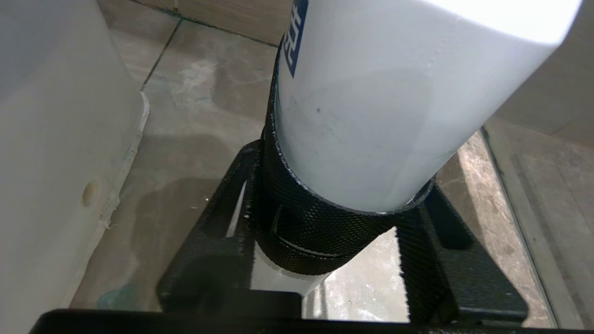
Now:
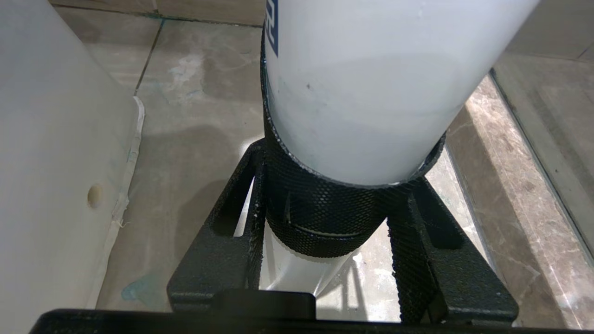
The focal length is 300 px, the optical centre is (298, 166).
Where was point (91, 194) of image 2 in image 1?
[86, 191]
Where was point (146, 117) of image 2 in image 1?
[150, 116]
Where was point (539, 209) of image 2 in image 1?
[516, 273]
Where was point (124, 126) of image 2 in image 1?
[128, 122]
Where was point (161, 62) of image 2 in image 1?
[173, 62]
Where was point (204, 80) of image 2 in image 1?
[215, 89]
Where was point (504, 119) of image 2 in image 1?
[492, 182]
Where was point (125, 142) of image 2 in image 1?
[126, 139]
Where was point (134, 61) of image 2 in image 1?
[146, 56]
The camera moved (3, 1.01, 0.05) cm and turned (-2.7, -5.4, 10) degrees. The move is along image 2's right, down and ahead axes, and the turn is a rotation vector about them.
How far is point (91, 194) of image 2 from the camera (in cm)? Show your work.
Match in image 1: (86, 191)
Lens distortion: small
Corrected for the turn = (86, 191) rotated by (2.7, 5.4, -10) degrees = (132, 208)
Disparity in x = 132 − 91 = 41 px
Pixels from centre = 132 − 298 = -166 px
Depth = (focal length × move right − pixels from centre × move ahead) ÷ disparity = (300 × 3 − (-166) × 0.05) ÷ 41 = (900 − (-8.3)) ÷ 41 = 908.3 ÷ 41 = 22.2 cm
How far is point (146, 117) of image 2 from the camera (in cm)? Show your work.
Match in image 1: (150, 116)
Lens distortion: small
Corrected for the turn = (150, 116) rotated by (2.7, 5.4, -10) degrees = (175, 127)
Disparity in x = 175 − 146 = 29 px
Pixels from centre = 175 − 298 = -123 px
Depth = (focal length × move right − pixels from centre × move ahead) ÷ disparity = (300 × 3 − (-123) × 0.05) ÷ 29 = (900 − (-6.15)) ÷ 29 = 906.15 ÷ 29 = 31.2 cm
